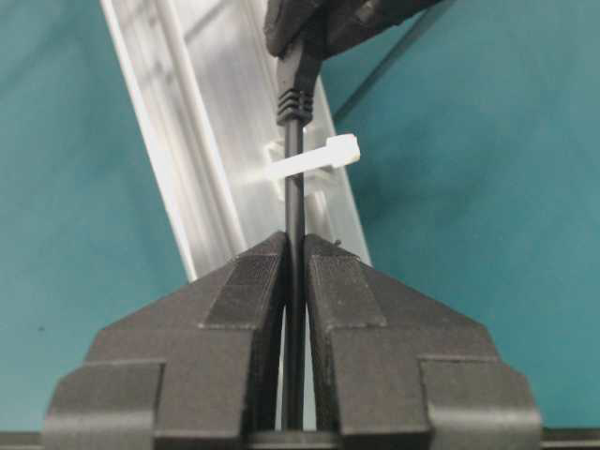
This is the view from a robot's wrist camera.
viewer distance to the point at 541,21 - 0.26 m
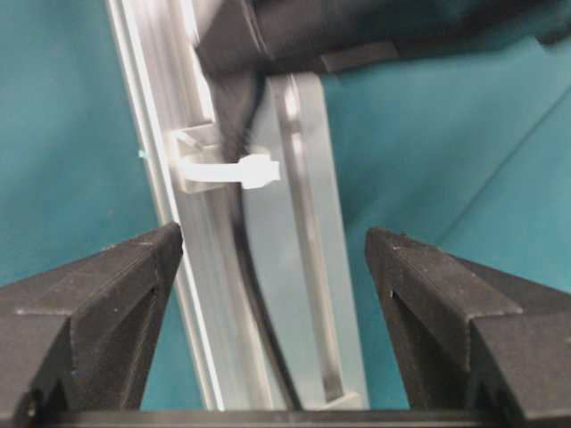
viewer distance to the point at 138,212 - 0.21 m
